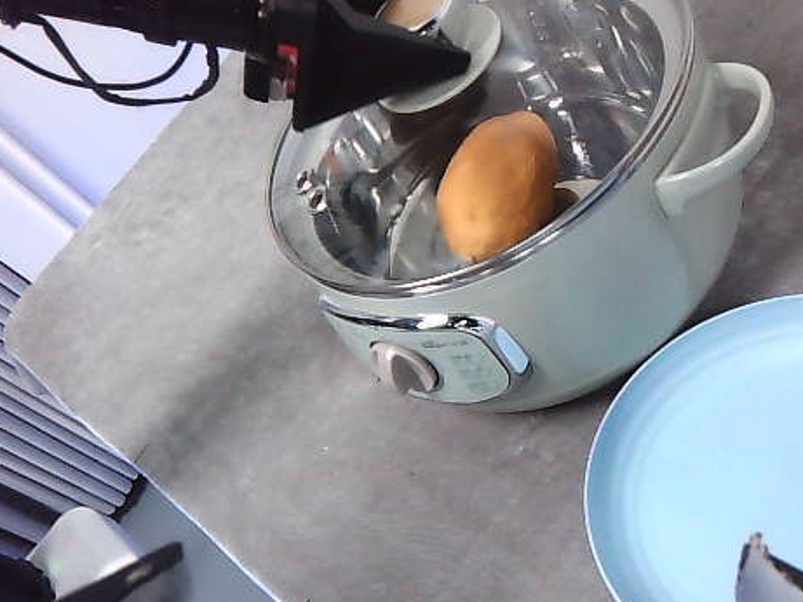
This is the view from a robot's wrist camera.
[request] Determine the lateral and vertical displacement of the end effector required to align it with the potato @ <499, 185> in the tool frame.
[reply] Right: 1.8cm; up: 3.4cm.
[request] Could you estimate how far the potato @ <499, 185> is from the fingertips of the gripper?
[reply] Approximately 32.7cm.
